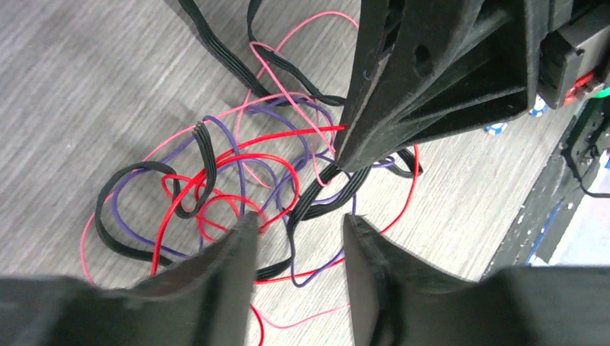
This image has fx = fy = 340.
Which is nearer in depth, pixel [321, 156] or pixel [229, 126]? Answer: pixel [229, 126]
What depth would a depth sensor at the camera report for pixel [39, 341] (cm)? Answer: 3.0cm
What's the camera's distance to pixel [464, 240] (cm)? Answer: 30.5cm
Would you say pixel [67, 217] sits under 7cm away from the camera? Answer: no
Is the camera more than 5.3cm away from pixel [222, 249]? Answer: yes
How far is pixel [77, 22] from me, looking through this camera (cm)? Answer: 14.0cm
